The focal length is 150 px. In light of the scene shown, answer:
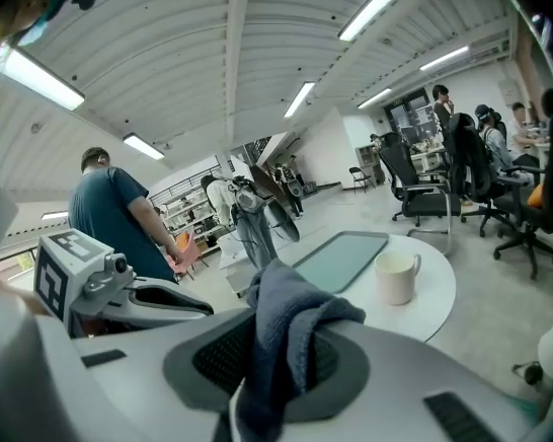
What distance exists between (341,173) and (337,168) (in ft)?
0.733

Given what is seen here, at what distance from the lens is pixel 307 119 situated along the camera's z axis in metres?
4.329

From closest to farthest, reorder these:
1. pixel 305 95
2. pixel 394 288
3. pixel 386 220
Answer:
pixel 394 288
pixel 386 220
pixel 305 95

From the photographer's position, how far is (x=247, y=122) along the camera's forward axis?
3.415 meters

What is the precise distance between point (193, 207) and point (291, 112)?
10.863 feet

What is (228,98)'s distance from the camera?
222.8 cm

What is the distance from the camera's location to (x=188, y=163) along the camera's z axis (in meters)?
3.914

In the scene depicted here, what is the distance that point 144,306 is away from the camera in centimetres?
9.6

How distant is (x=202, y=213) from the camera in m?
3.741

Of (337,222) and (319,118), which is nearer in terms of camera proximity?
(337,222)

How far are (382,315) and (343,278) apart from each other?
0.527ft

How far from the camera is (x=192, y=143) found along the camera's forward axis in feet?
10.531

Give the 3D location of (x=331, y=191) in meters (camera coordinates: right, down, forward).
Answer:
(1.863, -1.019, 5.018)

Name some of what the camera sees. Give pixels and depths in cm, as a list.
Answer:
- mug [395,277]: 23.6 cm
- tray [343,260]: 49.1 cm

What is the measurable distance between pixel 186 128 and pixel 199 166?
169.2cm

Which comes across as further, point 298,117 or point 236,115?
point 298,117

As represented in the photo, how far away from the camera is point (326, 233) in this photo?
96.93 inches

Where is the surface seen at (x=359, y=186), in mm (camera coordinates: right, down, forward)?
(2610, -1127, 4526)
